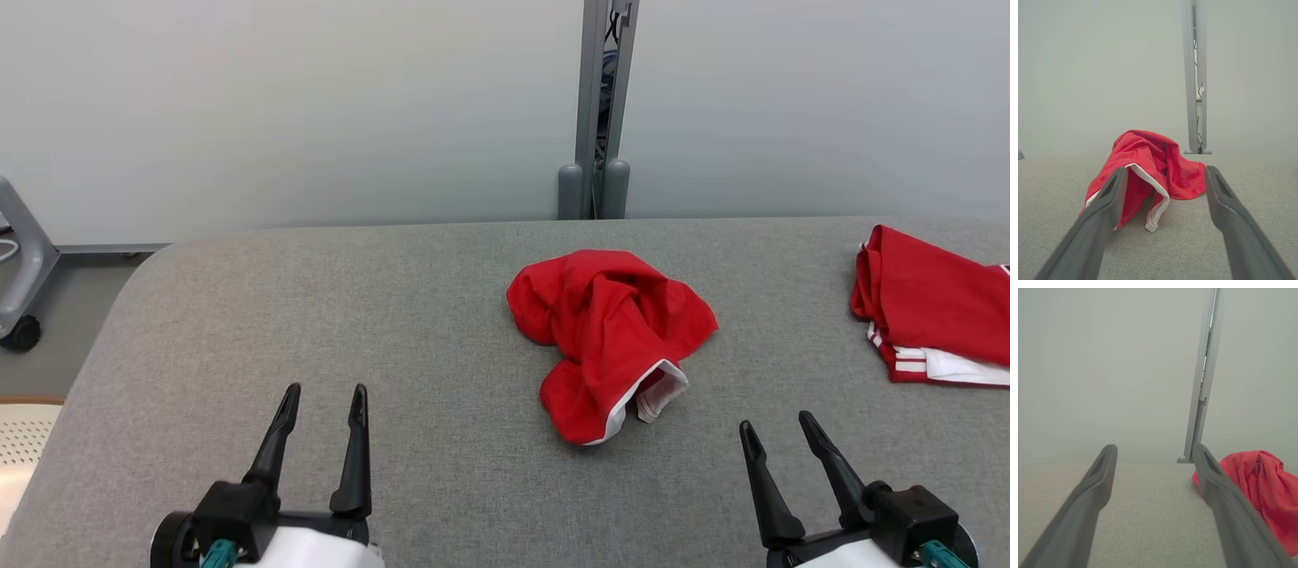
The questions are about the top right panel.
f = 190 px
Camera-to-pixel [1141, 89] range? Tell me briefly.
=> 766mm from the camera.
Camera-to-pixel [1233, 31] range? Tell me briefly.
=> 620mm from the camera.
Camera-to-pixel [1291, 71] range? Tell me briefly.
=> 610mm from the camera.
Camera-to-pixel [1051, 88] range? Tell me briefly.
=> 879mm from the camera.
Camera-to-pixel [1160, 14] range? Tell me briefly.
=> 660mm from the camera.
